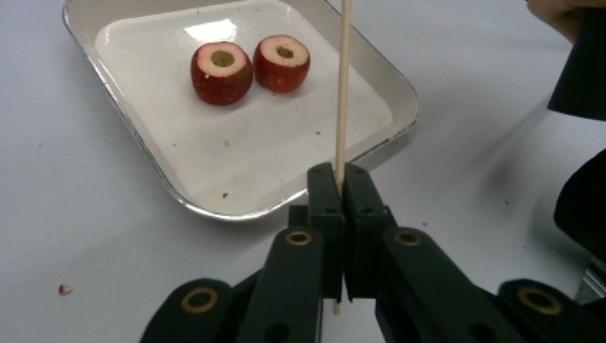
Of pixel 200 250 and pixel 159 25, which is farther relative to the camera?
pixel 159 25

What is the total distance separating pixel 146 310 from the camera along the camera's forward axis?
0.354 ft

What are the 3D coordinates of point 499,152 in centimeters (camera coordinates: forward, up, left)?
(21.1, 1.3, -13.4)

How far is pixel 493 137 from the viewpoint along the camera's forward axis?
0.217 m

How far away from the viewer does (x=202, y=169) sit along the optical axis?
0.139 metres

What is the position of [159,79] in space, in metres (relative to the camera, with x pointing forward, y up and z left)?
(0.157, 0.047, 0.073)

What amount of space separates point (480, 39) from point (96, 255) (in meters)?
0.340

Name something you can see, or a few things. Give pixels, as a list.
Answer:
- thin wooden skewer (343, 86)
- white tray (143, 143)

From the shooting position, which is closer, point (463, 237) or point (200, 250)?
point (200, 250)

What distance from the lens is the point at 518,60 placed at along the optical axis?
29.1cm

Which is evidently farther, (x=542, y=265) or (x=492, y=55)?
(x=492, y=55)

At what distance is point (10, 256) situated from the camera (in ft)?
0.343

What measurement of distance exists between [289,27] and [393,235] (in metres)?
0.182

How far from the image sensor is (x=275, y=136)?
0.159 meters

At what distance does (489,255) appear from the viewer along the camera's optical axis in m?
0.163

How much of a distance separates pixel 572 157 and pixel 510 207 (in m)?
0.095

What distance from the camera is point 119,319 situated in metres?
0.104

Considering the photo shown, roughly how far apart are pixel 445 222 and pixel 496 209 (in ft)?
0.136
